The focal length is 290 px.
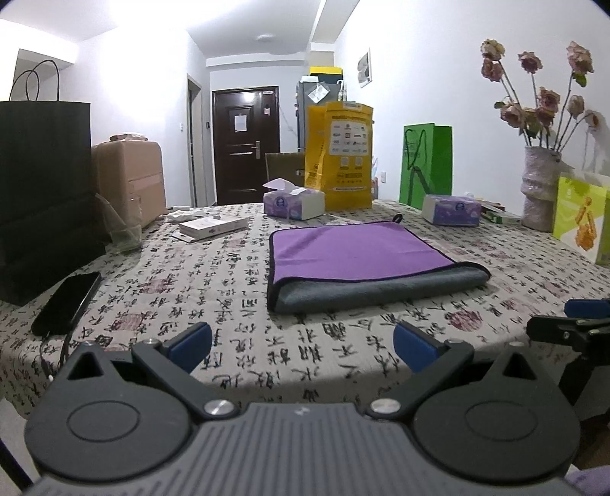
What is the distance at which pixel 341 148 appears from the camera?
0.703m

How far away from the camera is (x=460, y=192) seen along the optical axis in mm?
1186

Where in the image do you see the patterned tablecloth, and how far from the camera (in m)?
(198, 293), 0.338 m

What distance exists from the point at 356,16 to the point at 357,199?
2.654 meters

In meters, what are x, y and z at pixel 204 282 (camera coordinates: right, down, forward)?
(-0.134, 0.037, 0.368)

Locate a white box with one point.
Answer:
(211, 226)

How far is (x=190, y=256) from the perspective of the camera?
0.466 m

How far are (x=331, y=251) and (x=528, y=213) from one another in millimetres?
630

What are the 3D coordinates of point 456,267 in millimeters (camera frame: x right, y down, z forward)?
(212, 17, 355)

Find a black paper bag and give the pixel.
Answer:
(41, 191)

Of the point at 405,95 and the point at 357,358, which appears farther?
the point at 405,95

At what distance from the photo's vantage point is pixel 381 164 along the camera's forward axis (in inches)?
85.16

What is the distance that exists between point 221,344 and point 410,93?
6.013 ft

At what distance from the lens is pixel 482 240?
0.524 meters

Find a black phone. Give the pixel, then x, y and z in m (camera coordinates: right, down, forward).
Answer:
[66,303], at (-0.315, 0.064, 0.277)

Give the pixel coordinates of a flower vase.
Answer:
(538,186)

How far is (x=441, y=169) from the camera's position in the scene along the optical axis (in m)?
0.741

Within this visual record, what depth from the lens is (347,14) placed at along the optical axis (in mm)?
2251

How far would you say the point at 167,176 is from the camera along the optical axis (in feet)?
8.680

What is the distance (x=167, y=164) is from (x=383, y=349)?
3.009 m

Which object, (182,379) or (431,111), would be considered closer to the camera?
(182,379)

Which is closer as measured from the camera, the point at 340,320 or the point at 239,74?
the point at 340,320

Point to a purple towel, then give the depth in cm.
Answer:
(354, 254), 44.7 cm
